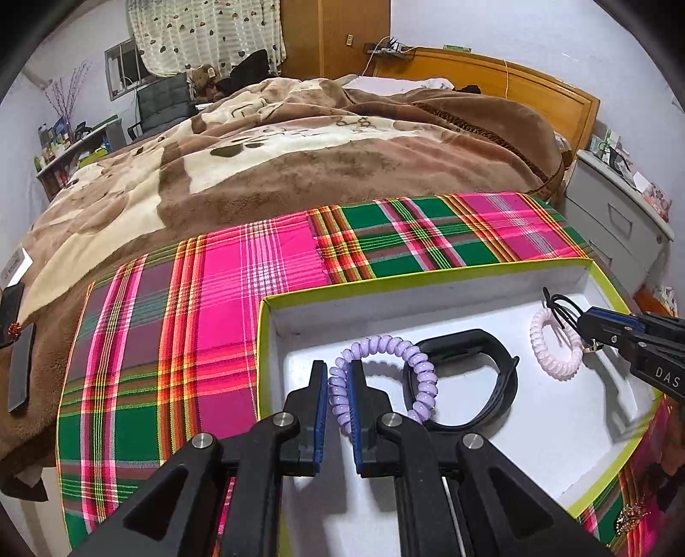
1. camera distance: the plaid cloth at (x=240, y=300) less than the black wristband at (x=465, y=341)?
no
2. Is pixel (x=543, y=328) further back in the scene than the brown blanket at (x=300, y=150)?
no
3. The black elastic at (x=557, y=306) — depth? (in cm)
about 14.9 centimeters
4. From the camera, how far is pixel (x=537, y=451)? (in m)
about 0.098 meters
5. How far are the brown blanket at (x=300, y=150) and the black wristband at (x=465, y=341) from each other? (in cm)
about 49.8 centimeters
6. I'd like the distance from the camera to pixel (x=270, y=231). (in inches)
about 8.6 inches
